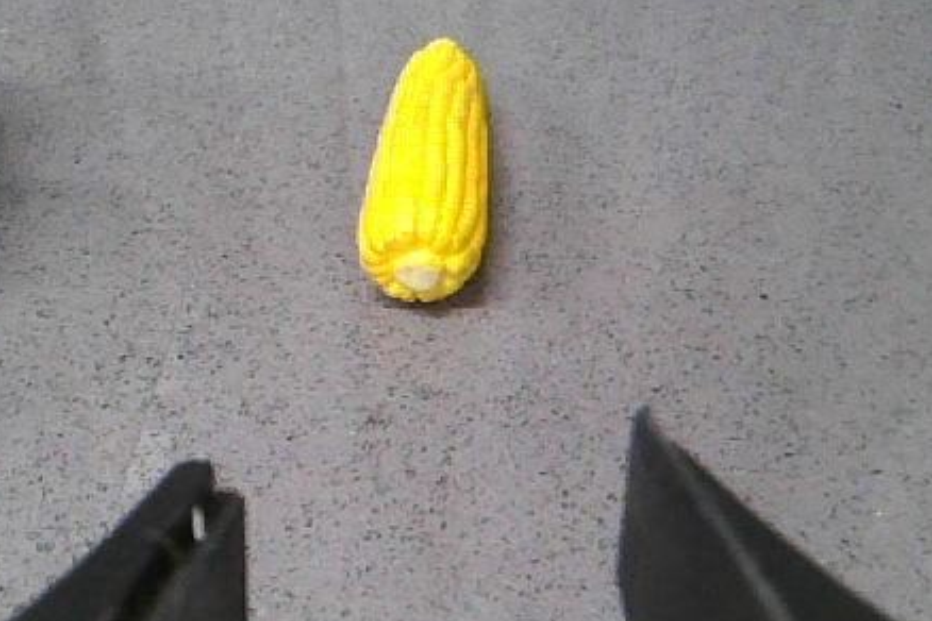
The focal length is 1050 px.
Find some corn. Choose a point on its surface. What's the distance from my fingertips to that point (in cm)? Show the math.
Where the fingertips would meet: at (432, 528), depth ~ 11.7 cm
Corn: at (424, 211), depth ~ 40.6 cm
Forward = object depth - fingertip depth = 40.6 - 11.7 = 28.9 cm
Right of the fingertips ~ 0.4 cm
Down from the fingertips ~ -4.3 cm
Total distance = sqrt(forward**2 + right**2 + down**2) = sqrt(28.9**2 + 0.4**2 + (-4.3)**2) = 29.2 cm
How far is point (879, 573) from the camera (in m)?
0.328
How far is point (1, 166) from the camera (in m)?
0.506
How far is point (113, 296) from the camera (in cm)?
43.3
